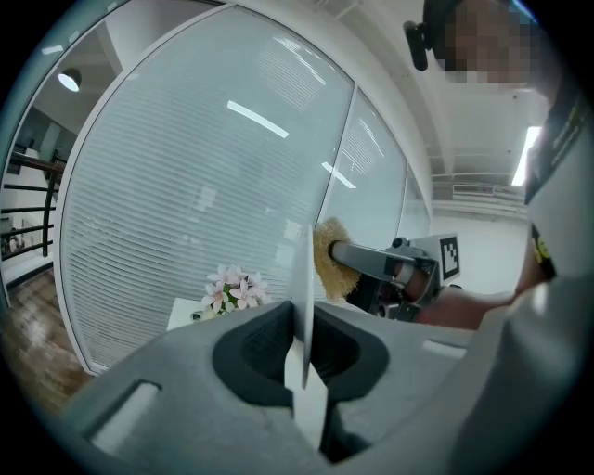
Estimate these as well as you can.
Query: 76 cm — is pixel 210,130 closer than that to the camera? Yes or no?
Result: Yes
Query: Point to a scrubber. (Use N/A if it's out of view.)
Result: 329,261
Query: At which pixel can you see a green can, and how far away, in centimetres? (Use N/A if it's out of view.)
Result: N/A
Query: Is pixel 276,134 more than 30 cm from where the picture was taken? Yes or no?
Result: Yes
